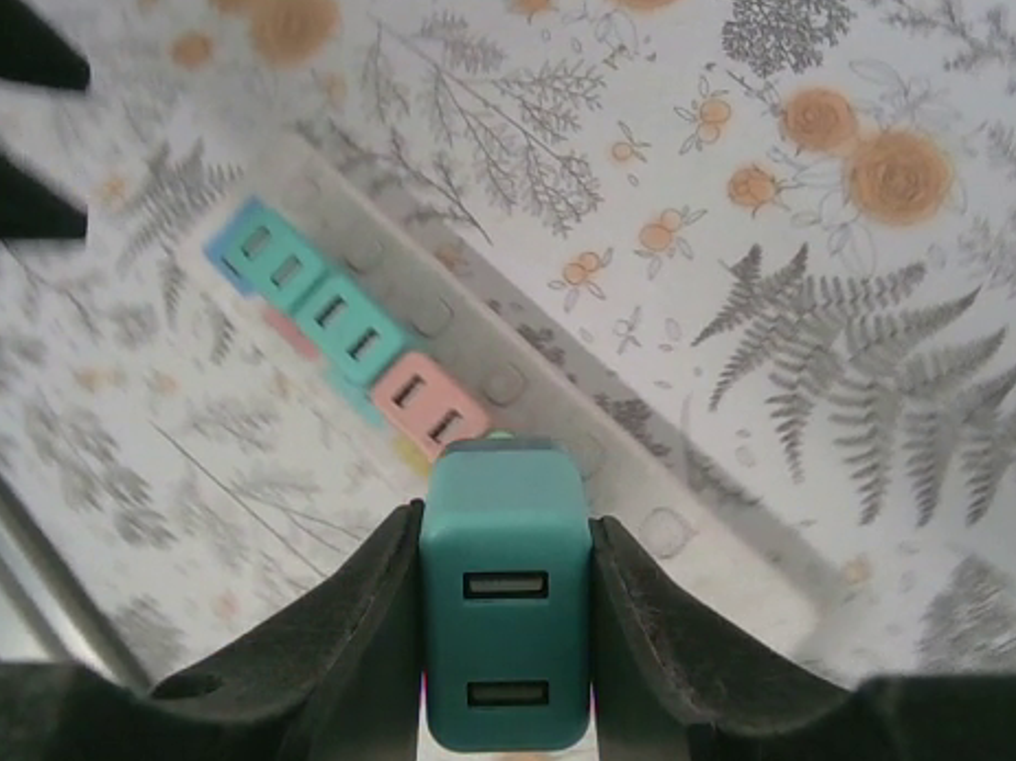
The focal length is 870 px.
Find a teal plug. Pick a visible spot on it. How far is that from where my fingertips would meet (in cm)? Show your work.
Where the fingertips would meet: at (509, 531), depth ≈ 14.9 cm
Teal plug: at (503, 538), depth ≈ 12.5 cm
Ahead = object depth - fingertip depth = 12.5 - 14.9 = -2.4 cm
Right of the fingertips ≈ -0.1 cm
Down from the fingertips ≈ -0.2 cm
Straight-line distance = √(ahead² + right² + down²) = √((-2.4)² + (-0.1)² + (-0.2)²) = 2.4 cm
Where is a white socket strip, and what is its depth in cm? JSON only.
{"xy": [464, 336], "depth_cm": 34.2}
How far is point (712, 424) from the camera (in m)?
0.35
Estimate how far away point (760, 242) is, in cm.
35.5
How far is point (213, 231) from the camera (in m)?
0.38
